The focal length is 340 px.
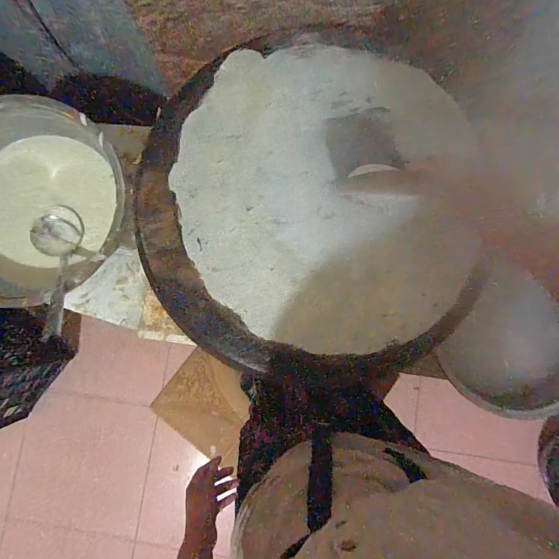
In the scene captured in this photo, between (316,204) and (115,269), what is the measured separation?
490mm

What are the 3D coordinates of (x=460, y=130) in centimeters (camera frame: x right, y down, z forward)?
(24.4, -20.1, 45.8)

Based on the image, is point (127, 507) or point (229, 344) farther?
point (127, 507)

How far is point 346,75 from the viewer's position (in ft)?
1.644

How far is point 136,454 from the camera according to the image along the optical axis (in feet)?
3.792

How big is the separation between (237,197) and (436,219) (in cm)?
28.4

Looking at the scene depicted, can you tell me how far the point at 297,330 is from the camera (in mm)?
477

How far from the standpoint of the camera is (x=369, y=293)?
485 millimetres

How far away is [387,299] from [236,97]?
364 mm

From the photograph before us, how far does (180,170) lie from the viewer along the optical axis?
1.607 ft

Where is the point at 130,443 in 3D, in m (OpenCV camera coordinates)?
(-0.516, 0.568, 1.157)

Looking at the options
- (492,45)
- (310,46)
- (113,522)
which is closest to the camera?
(492,45)

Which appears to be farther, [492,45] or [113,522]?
[113,522]

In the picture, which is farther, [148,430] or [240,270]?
[148,430]

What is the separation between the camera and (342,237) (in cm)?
48.4

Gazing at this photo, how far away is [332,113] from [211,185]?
20.5 cm

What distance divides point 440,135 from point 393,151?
6.3 cm

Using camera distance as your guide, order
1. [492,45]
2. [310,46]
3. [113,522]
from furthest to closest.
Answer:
[113,522]
[310,46]
[492,45]

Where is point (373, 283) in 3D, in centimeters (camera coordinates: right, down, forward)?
(13.5, 0.7, 48.6)

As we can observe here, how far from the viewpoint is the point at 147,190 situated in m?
0.480

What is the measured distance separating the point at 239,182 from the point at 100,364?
95.3cm

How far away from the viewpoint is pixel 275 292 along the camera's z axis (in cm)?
47.5

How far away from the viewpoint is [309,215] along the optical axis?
19.02 inches
